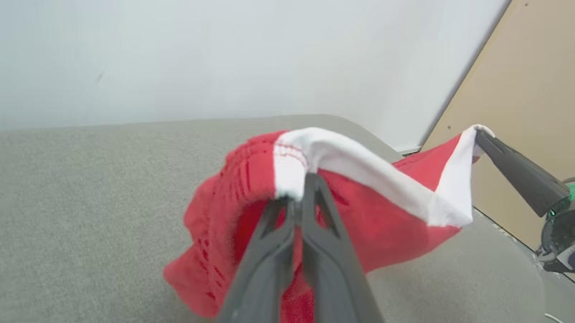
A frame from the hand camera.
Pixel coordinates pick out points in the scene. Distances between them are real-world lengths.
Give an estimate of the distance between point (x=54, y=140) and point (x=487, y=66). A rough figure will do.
About 137 cm, straight-line.
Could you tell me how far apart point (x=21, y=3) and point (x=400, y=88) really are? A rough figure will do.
Around 99 cm.
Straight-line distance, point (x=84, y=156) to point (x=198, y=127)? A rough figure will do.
18 cm
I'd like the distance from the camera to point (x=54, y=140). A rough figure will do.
That's 38 cm.
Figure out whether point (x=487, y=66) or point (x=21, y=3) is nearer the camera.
Going with point (x=21, y=3).
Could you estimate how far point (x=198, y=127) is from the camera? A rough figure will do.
It's roughly 52 cm from the lens.
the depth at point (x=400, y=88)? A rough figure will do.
The camera is 113 cm from point (x=400, y=88).
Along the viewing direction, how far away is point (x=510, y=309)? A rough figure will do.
The camera is 41 cm from point (x=510, y=309).
